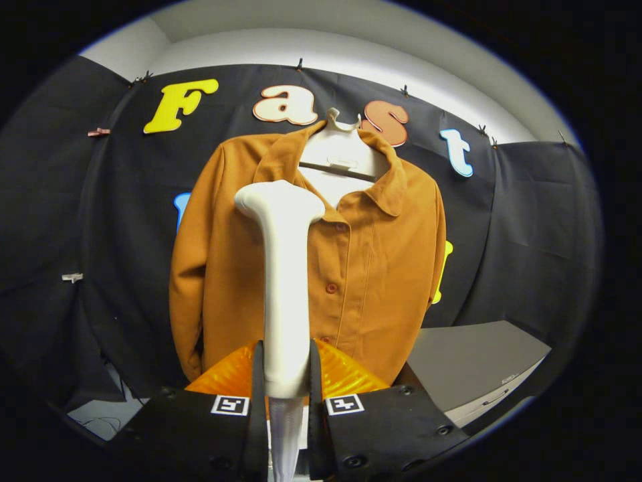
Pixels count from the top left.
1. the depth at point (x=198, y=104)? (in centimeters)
around 58.3 cm
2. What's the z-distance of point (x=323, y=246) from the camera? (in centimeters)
around 30.1 cm
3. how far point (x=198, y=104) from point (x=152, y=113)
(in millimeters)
around 209 mm
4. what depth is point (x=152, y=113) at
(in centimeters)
around 53.1 cm
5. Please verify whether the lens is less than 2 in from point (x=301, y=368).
no
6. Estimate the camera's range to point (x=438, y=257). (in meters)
around 0.354 m
